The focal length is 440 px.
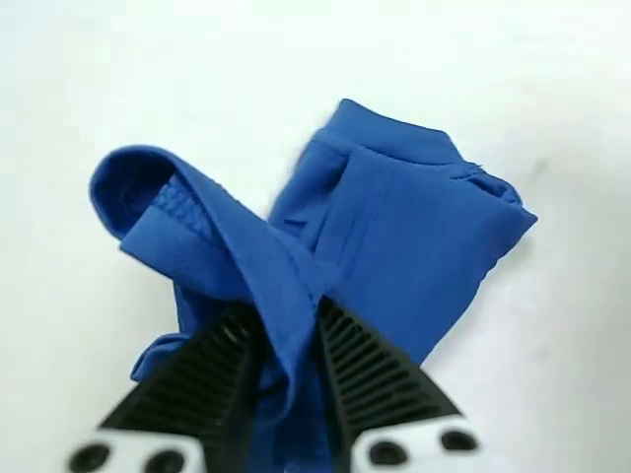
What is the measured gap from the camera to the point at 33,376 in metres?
0.28

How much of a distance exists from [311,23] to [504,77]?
102 millimetres

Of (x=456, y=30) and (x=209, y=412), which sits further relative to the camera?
(x=456, y=30)

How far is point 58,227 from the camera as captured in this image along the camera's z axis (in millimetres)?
276

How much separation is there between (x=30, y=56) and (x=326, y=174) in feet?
0.73

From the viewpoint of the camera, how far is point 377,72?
0.23 metres

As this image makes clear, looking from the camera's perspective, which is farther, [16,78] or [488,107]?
[16,78]

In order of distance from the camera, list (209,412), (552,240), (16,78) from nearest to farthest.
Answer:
(209,412), (552,240), (16,78)

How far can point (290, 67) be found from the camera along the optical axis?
0.786 ft

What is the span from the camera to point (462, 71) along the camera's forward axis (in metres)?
0.22

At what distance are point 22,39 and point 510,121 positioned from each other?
11.72 inches

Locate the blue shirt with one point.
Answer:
(414,236)

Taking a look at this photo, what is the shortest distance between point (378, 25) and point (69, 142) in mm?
195

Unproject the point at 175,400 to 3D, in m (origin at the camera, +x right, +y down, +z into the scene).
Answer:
(-0.027, 0.032, 0.087)

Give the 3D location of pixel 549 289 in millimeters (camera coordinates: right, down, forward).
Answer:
(109, 24, 209)

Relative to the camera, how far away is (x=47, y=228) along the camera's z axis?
0.28 m

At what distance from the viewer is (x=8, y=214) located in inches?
11.27

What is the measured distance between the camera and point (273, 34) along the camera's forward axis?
24.2 centimetres
